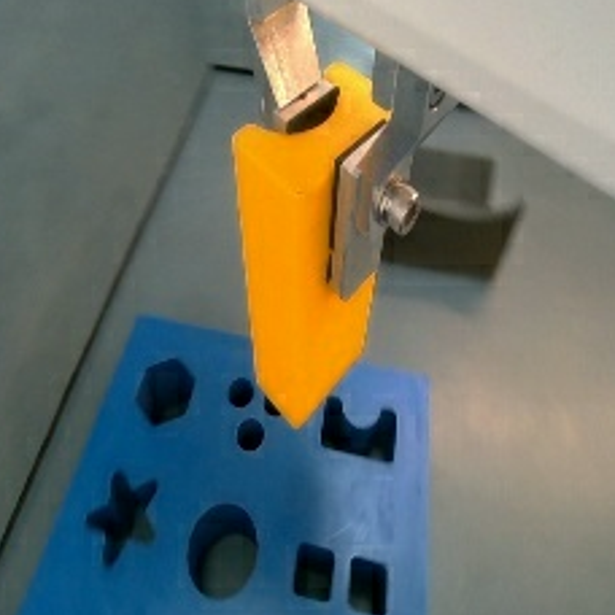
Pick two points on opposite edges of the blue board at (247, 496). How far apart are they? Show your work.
Actual size ≈ 23.1 cm
Edges: (68, 496), (427, 496)
Size in pixels = 427 − 68 = 359 px
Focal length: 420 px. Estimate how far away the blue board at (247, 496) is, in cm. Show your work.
Distance = focal length × actual size / size in pixels = 420 × 23.1 / 359 = 27.0 cm
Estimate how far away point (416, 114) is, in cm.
10.0
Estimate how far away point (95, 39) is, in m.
0.389
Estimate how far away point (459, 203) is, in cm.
46.1
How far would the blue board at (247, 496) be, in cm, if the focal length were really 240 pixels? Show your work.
Distance = focal length × actual size / size in pixels = 240 × 23.1 / 359 = 15.4 cm
